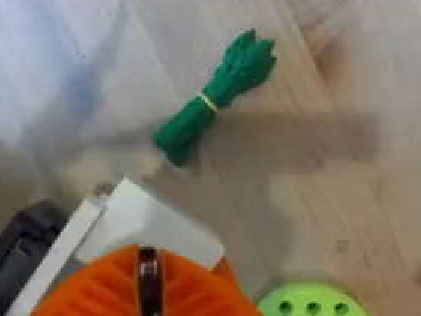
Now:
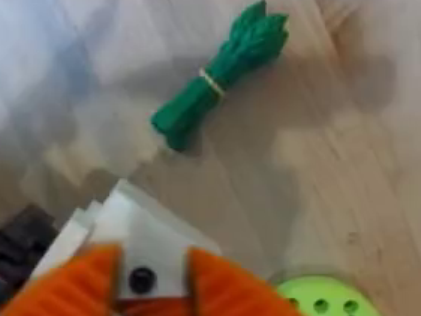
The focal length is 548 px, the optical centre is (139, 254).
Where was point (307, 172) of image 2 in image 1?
[297, 184]
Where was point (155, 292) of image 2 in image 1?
moved
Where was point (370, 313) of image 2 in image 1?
[360, 315]
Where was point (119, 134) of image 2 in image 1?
[123, 150]
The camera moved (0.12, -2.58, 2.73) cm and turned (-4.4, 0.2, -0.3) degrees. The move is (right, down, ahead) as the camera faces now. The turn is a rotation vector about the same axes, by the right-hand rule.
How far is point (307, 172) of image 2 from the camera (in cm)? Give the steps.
In image 1: (297, 184)
Lens distortion: small
Without the rotation = (297, 184) rotated by (4.4, -0.2, 0.3) degrees = (297, 142)
Disparity in y = 142 - 172 = -30 px
Pixels from centre = 142 - 254 = -112 px
Depth = (focal length * move down - pixels from centre * move ahead) / disparity = (548 * (-2.58) - (-112) * 2.73) / (-30) = (-1413.84 - (-305.76)) / (-30) = -1108.08 / (-30) = 36.9 cm
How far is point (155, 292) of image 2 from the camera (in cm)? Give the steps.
In image 1: it moved, so can't triangulate
Depth by eye: about 19.9 cm
